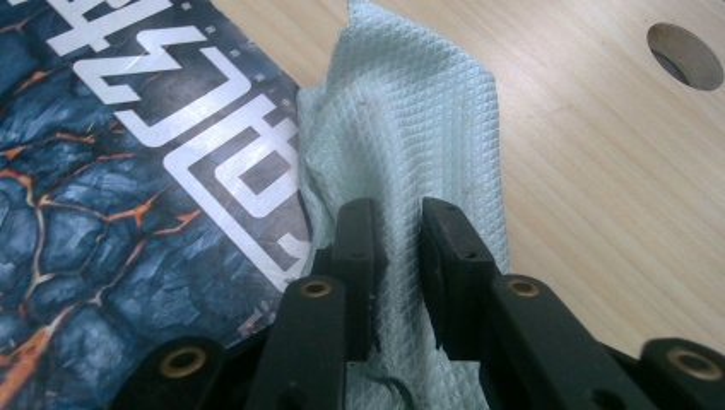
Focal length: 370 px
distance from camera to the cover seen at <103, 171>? 10.8 cm.
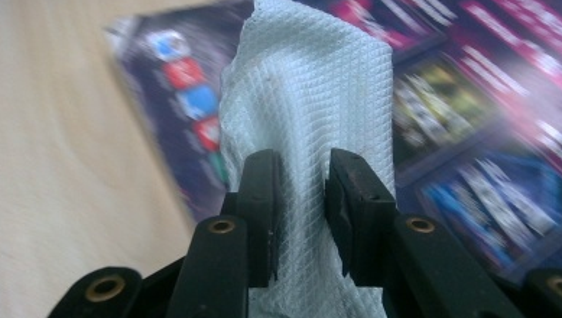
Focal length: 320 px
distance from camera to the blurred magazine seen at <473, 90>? 14.2 cm.
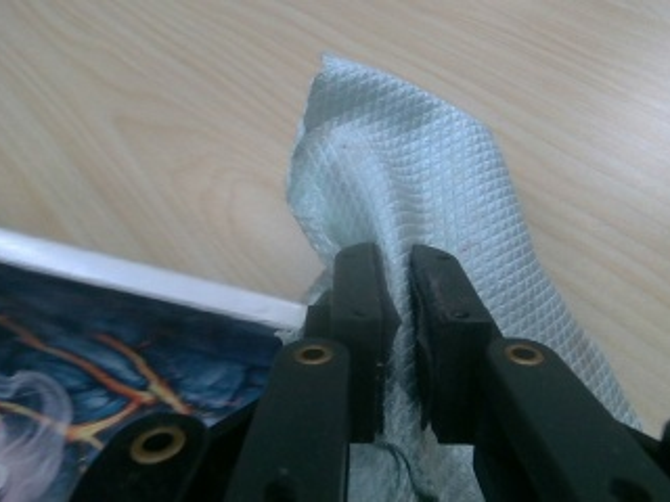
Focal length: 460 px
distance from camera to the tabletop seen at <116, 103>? 25.1 cm.
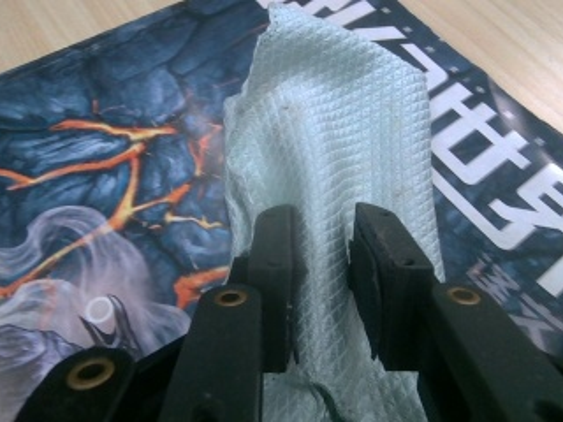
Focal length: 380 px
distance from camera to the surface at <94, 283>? 10.9 cm.
